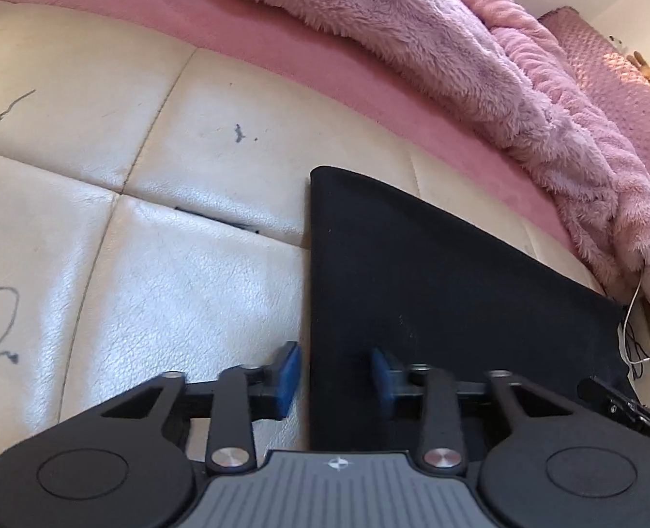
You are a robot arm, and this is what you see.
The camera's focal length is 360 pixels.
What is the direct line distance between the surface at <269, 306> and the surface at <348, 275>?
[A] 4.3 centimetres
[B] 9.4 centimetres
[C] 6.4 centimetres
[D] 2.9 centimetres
A
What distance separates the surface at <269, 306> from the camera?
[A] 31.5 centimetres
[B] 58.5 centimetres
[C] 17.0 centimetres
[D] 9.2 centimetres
C
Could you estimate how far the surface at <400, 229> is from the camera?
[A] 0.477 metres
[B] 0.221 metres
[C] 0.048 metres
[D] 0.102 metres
B
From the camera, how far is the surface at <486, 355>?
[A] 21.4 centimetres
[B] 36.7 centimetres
A
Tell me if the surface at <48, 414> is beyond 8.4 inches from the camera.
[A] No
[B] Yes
A
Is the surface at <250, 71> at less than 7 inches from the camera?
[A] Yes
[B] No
B
